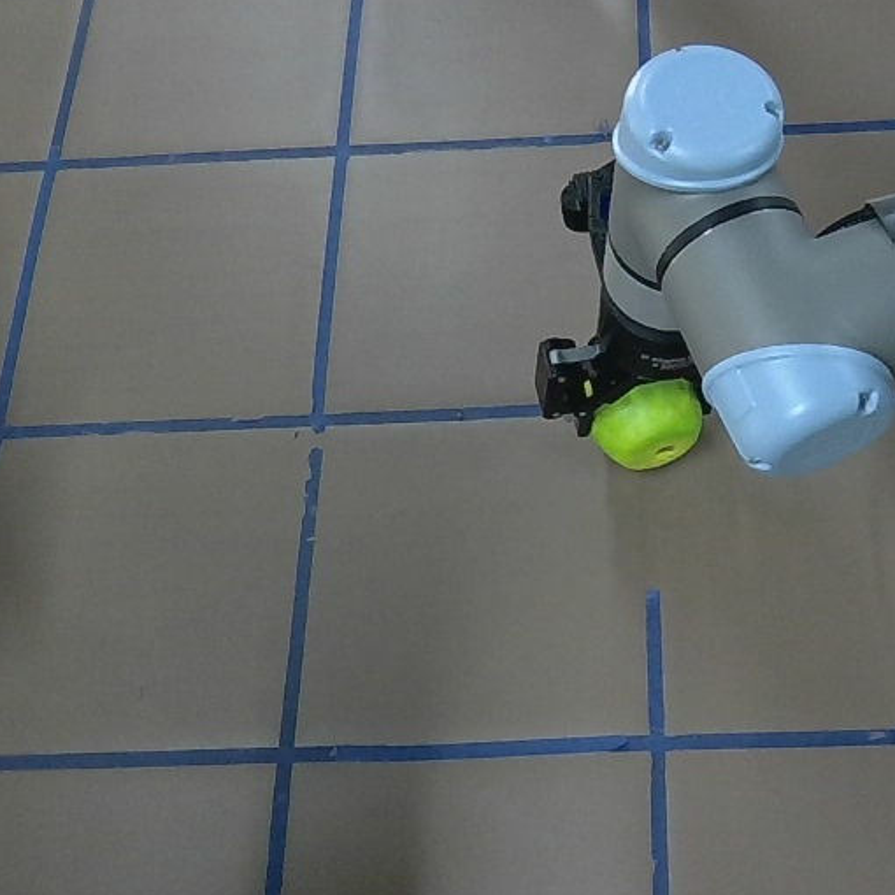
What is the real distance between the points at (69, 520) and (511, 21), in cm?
53.4
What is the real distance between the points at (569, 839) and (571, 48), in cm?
63.4
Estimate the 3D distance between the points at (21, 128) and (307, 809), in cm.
63.1
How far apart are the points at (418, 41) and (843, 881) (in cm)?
73.7
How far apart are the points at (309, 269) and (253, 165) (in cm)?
11.8
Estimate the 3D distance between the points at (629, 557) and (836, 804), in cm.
20.8
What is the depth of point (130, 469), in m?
0.890
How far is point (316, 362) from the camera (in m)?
0.914
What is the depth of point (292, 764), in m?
0.795
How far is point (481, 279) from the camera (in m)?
0.940
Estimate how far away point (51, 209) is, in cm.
98.9
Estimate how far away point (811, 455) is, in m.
0.549
